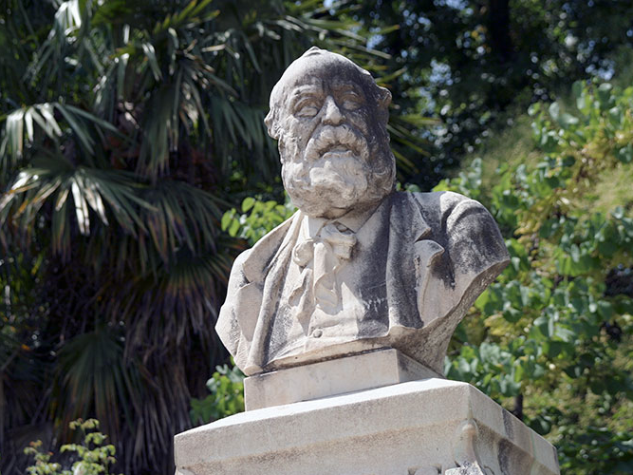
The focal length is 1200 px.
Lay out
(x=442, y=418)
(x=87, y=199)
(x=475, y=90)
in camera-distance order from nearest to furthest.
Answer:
1. (x=442, y=418)
2. (x=87, y=199)
3. (x=475, y=90)

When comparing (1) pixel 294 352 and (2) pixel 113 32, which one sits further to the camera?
(2) pixel 113 32

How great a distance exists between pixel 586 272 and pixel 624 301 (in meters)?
0.36

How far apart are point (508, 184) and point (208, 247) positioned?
9.08ft

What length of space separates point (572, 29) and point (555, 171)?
19.2 ft

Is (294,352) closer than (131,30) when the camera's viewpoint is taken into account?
Yes

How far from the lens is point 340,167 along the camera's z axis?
3902mm

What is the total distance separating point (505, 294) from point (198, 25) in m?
4.26

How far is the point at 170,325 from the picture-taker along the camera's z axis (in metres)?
8.51

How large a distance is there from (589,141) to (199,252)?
307cm

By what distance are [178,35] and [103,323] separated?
2.28m

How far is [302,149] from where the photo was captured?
13.1ft

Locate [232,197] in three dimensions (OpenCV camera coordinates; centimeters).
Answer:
(-69, -33, 984)

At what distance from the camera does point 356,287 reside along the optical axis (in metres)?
3.87

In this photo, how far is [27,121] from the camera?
28.6ft

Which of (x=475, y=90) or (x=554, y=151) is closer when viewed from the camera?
(x=554, y=151)

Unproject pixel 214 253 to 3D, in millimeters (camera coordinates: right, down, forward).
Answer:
(-752, 115, 8785)

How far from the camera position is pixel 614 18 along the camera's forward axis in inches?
471

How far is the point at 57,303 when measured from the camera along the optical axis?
936cm

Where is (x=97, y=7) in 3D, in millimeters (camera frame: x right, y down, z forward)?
(-1721, -1807, 9400)

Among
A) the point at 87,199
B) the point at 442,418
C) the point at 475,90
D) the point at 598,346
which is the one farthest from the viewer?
the point at 475,90

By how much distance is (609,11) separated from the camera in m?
12.3

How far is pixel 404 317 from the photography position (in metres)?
3.74
